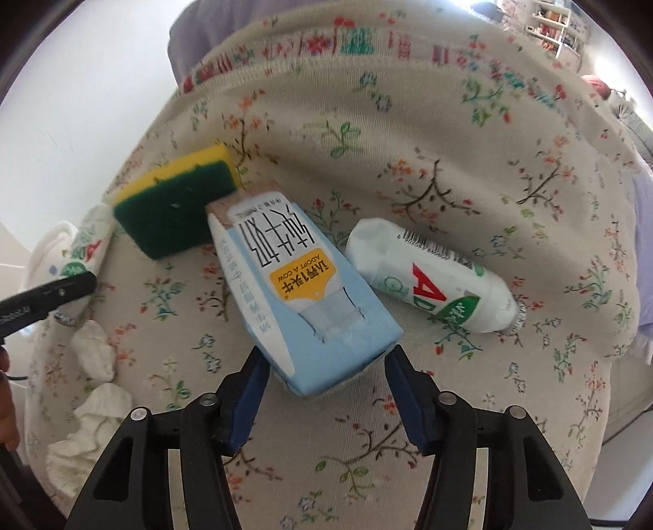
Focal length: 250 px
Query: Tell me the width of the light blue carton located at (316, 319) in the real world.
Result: 0.050 m
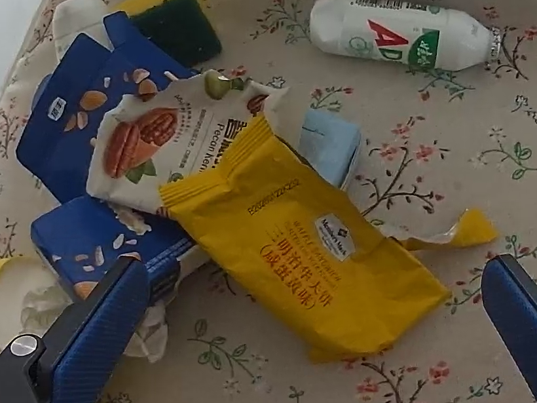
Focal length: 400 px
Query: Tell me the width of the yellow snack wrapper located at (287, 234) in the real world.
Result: 0.057 m
